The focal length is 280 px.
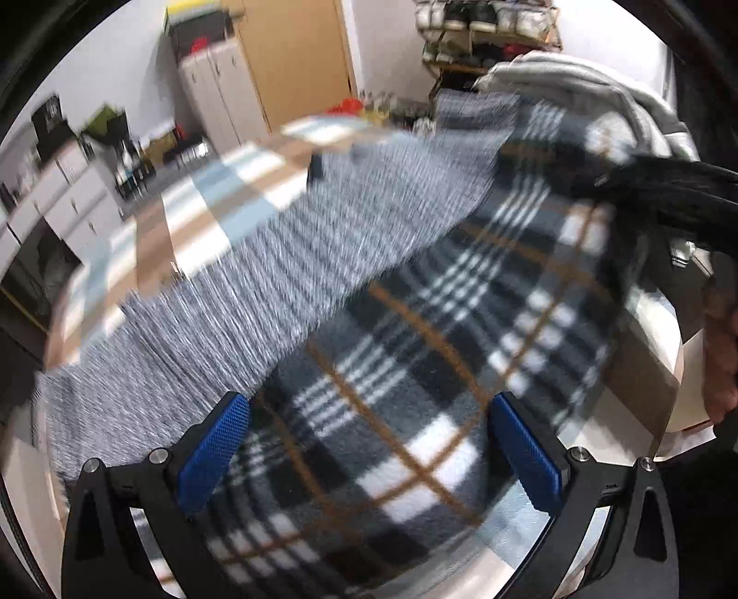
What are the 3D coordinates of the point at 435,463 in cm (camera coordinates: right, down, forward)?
(2.6, 5.8, 9.8)

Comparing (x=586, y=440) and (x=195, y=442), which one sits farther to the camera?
(x=586, y=440)

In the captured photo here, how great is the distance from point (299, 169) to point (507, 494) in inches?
13.03

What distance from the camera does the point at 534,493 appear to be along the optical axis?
0.066 m

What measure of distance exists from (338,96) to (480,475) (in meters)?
1.877

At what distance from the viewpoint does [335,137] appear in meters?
0.323

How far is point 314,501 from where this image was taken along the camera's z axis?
9.3 cm

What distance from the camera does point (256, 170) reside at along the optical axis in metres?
0.299

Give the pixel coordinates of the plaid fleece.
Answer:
(415, 369)

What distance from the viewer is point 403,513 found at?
3.44 inches

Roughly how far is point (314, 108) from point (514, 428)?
1.776 meters

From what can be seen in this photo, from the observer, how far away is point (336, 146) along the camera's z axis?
303 mm

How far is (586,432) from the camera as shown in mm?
121

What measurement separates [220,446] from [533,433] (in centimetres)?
11.0

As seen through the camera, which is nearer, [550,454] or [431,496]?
[550,454]

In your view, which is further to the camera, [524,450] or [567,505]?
[524,450]

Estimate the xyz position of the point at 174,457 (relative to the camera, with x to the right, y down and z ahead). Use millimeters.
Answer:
(-59, 43, 62)

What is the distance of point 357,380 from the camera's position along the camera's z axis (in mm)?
133
